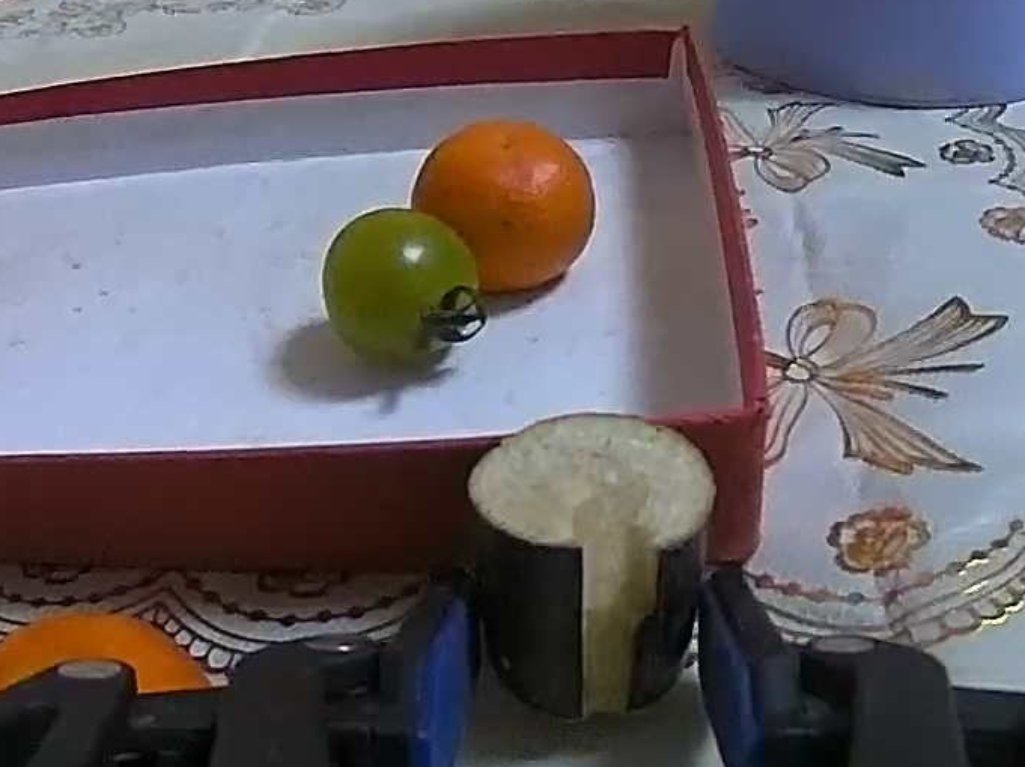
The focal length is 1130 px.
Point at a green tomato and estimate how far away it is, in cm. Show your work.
Location: (398, 280)
Opposite edges: (322, 294), (478, 275)
Apparent span = sqrt((478 - 322)^2 + (294 - 275)^2) = 157 px
True span ≈ 3.5 cm
Depth = focal length * true span / apparent span = 1130 * 3.5 / 157 = 25.2 cm
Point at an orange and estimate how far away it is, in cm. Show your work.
Location: (507, 184)
Opposite edges: (456, 132), (569, 267)
Apparent span = sqrt((569 - 456)^2 + (267 - 132)^2) = 176 px
True span ≈ 4.2 cm
Depth = focal length * true span / apparent span = 1130 * 4.2 / 176 = 27.0 cm
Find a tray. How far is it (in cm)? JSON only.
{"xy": [139, 394], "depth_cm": 25.4}
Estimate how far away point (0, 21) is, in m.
0.598
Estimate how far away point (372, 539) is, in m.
0.192
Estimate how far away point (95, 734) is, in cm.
7.8
